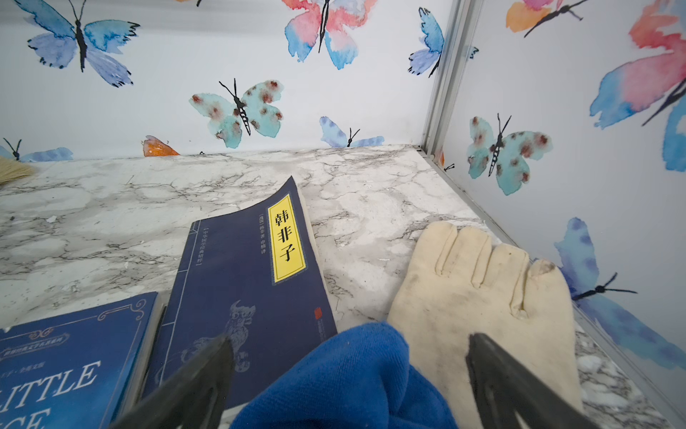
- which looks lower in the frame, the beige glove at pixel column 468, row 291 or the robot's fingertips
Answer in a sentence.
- The robot's fingertips are lower in the frame.
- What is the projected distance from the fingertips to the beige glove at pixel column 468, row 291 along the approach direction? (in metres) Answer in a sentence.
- In the pointing direction, the distance still to close between the jaws and the beige glove at pixel column 468, row 291 is 0.099m.
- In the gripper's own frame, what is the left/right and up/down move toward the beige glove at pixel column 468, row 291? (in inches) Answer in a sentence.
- To line the gripper up with the beige glove at pixel column 468, row 291 in its own frame, it should move 4.2in to the right and 2.5in down.
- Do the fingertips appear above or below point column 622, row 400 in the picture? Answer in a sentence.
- The fingertips appear above point column 622, row 400 in the picture.
